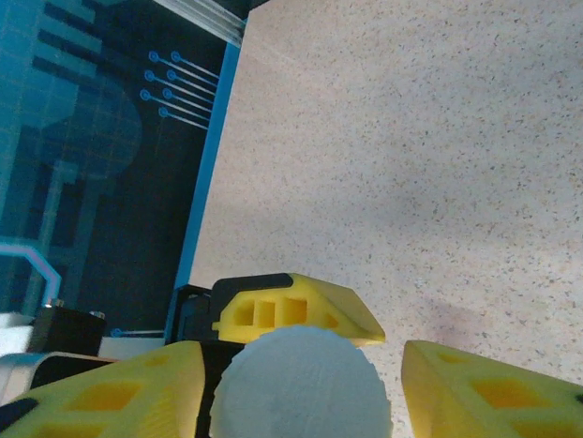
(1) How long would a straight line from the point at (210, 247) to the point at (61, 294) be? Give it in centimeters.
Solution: 26.2
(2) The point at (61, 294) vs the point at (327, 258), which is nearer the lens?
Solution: point at (327, 258)
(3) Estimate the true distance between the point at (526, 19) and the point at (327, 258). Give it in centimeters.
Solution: 30.5
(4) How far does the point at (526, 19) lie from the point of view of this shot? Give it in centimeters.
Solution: 32.1
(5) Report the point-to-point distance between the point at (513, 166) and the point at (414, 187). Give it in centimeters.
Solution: 9.2
